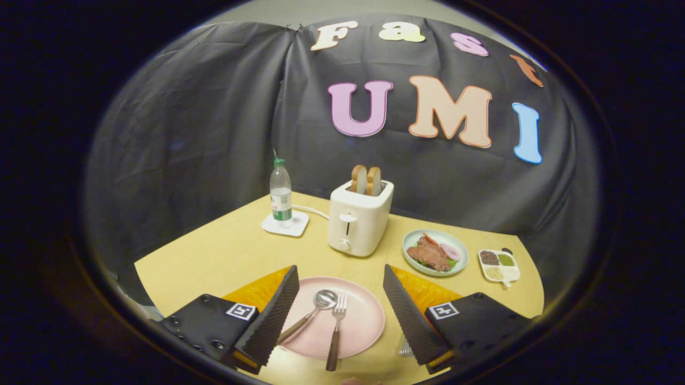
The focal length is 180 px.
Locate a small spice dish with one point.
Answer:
(499, 264)

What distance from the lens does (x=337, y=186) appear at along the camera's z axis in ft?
2.707

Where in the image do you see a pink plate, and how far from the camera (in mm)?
(364, 326), 225 mm

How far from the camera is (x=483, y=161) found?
51.4 centimetres

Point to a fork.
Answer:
(336, 331)

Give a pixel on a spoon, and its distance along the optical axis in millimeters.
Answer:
(313,310), 252 millimeters

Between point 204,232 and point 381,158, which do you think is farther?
point 381,158

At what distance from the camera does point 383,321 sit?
8.74 inches

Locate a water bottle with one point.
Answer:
(280,195)

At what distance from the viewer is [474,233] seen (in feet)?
1.673

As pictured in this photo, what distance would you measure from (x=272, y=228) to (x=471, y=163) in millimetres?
766

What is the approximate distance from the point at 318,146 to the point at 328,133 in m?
0.083

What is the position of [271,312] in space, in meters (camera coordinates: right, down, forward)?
(-0.042, 0.073, 0.072)

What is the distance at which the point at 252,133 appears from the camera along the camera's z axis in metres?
0.743

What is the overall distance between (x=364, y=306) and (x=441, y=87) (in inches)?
33.02

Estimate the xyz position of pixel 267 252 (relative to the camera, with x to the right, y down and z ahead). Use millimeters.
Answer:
(-202, 156, 401)

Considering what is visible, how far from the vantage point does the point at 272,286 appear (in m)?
0.101

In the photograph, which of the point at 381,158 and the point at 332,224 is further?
the point at 381,158

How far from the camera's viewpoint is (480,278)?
30.8cm

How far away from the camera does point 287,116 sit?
0.753 m

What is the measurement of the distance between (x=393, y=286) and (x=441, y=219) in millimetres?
682

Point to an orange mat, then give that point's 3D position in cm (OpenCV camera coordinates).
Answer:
(428, 291), at (5.6, 7.1, 9.3)
